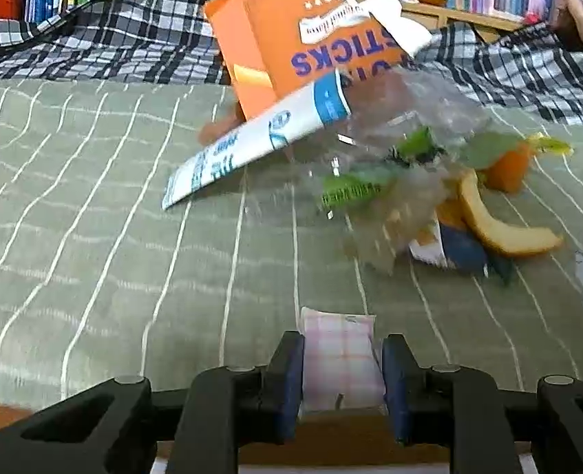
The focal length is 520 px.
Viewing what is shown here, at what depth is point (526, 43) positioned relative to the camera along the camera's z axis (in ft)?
2.199

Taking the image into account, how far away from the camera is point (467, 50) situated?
0.682 meters

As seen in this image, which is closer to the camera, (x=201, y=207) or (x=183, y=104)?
(x=201, y=207)

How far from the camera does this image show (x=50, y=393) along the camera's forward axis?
0.563 feet

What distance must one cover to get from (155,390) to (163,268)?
7.2 cm

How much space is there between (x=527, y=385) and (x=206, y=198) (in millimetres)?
195

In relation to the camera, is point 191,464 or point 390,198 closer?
point 191,464

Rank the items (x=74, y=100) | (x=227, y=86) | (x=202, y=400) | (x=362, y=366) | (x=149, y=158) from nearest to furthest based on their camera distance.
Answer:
(x=202, y=400)
(x=362, y=366)
(x=149, y=158)
(x=74, y=100)
(x=227, y=86)

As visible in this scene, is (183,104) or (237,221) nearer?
(237,221)

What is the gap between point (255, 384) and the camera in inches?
4.03

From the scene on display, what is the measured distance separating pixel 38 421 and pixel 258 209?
217mm

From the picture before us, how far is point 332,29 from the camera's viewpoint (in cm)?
28.0

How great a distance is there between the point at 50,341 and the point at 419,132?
0.209m

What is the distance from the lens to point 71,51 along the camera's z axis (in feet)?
1.916

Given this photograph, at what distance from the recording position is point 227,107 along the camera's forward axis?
394 millimetres

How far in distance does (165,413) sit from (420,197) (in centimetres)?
18.6

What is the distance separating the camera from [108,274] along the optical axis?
22.4cm

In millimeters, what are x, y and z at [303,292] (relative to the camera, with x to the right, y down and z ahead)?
(5, 24, 228)

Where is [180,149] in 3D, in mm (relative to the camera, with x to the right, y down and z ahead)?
(-77, -59, 344)

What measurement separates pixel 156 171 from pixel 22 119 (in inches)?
5.76

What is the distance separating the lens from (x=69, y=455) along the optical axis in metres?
0.066

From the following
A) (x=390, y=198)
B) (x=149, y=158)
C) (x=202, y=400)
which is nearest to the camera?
(x=202, y=400)

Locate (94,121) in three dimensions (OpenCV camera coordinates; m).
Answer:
(-0.150, -0.085, 0.363)
